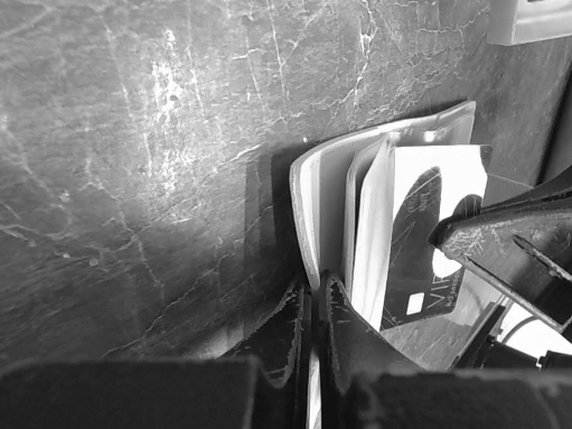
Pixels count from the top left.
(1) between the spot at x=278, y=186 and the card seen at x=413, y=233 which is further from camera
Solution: card seen at x=413, y=233
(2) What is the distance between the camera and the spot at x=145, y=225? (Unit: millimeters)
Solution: 96
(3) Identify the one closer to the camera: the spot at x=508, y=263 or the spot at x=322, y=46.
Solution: spot at x=322, y=46
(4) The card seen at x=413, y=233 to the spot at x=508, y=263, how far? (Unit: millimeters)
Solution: 55
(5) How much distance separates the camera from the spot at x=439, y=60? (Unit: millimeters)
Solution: 187
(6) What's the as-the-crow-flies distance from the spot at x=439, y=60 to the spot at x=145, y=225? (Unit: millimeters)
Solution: 150
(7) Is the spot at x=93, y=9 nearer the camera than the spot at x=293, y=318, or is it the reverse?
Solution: spot at x=93, y=9
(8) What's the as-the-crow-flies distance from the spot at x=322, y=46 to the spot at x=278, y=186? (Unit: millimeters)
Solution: 41
